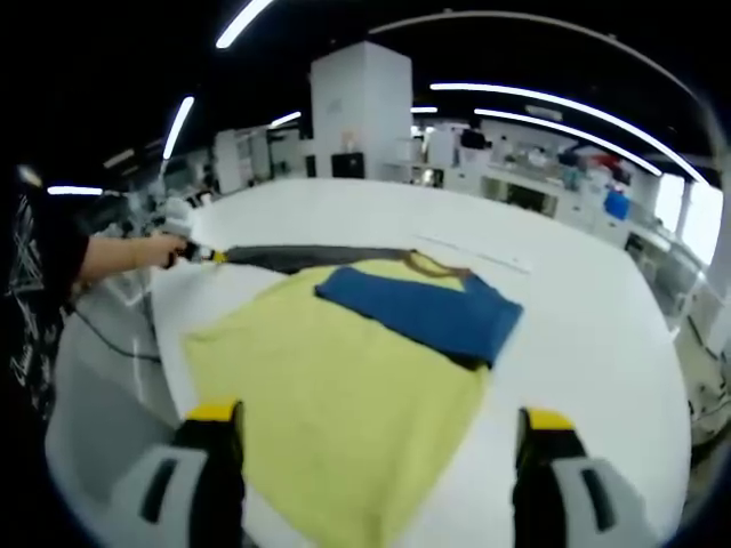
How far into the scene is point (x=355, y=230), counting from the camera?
58.0cm
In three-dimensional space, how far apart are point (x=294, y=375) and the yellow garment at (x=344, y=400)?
6.6cm
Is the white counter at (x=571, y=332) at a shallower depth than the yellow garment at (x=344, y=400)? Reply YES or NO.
NO
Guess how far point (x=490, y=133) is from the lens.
407.8cm
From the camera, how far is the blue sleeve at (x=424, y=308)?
32.1cm
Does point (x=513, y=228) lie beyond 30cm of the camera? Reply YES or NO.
YES
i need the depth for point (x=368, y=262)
43.7cm
